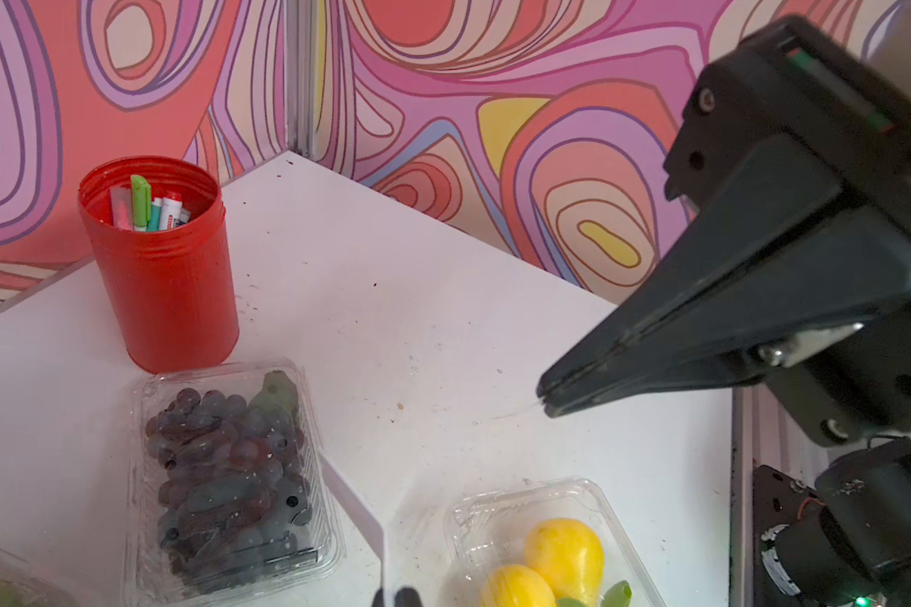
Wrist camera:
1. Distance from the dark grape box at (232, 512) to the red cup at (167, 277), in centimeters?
18.7
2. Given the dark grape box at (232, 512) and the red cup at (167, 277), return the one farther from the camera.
red cup
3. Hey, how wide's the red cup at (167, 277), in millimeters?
101
